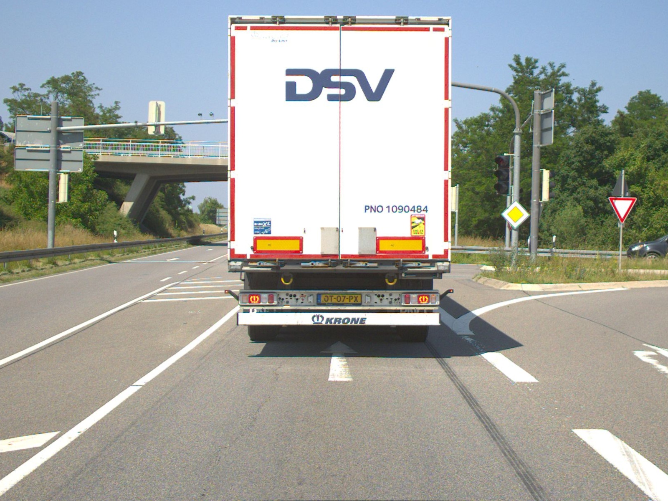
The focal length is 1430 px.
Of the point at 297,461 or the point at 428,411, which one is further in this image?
the point at 428,411

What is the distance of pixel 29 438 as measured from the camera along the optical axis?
9943 mm

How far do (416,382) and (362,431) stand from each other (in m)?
3.35

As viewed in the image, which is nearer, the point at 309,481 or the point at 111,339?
the point at 309,481

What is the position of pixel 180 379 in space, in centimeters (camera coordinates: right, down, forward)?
(-147, 123, 1374)

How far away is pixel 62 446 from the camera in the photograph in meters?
9.59

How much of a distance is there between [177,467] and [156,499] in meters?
1.06

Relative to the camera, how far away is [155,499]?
782 centimetres

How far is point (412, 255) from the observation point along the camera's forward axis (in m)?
16.3

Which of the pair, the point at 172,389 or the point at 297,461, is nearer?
the point at 297,461

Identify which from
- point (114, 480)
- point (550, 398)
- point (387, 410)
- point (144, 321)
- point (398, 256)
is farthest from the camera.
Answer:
point (144, 321)

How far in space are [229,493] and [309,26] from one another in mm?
9130

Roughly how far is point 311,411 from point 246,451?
1.89 meters

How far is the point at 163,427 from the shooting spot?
10519 mm

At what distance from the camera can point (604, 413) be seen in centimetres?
1153

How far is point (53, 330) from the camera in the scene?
19776 mm

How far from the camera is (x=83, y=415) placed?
11053 mm

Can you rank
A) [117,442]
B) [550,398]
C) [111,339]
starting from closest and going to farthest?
[117,442], [550,398], [111,339]

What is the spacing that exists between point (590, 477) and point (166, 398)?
4442 millimetres

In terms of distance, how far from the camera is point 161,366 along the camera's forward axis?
15169mm

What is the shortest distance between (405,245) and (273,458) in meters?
7.23

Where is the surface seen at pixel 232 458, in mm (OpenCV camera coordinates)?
(-650, 1324, 9198)

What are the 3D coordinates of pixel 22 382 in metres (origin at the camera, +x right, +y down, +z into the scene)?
(-2.91, 1.22, 13.40)
